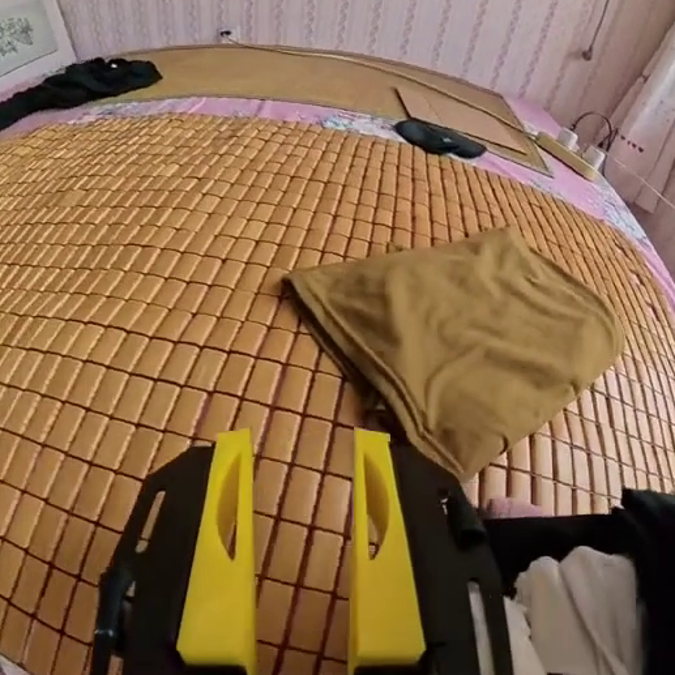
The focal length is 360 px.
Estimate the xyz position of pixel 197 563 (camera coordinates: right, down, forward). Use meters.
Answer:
(-0.028, 0.045, 0.061)

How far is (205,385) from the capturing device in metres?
0.257

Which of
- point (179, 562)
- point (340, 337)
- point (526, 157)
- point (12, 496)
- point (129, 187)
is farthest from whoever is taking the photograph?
point (526, 157)

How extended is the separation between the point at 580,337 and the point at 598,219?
45.0 centimetres

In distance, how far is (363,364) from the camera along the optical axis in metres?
0.283

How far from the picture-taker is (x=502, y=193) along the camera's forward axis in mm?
570

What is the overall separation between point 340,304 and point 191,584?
11.17 inches

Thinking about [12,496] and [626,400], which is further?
[626,400]

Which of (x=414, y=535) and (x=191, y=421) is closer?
(x=414, y=535)

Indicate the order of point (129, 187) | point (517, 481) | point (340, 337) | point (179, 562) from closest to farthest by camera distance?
point (179, 562) < point (517, 481) < point (340, 337) < point (129, 187)

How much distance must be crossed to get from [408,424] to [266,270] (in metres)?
0.198

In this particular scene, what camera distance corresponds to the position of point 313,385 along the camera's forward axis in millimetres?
271

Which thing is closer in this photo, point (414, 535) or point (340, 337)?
point (414, 535)

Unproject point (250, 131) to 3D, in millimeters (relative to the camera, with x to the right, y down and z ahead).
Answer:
(-136, -353, 571)

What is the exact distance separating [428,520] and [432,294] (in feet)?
1.004

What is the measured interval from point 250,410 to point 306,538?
0.097 meters

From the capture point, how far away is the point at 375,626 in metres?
0.051

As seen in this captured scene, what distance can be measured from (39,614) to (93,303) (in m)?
0.261

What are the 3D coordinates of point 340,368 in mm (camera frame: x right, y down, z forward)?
(2, 24, 286)

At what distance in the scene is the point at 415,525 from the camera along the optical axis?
0.242ft

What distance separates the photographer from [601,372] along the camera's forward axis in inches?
13.51

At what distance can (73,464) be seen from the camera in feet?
0.652

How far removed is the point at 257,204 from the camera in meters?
0.429
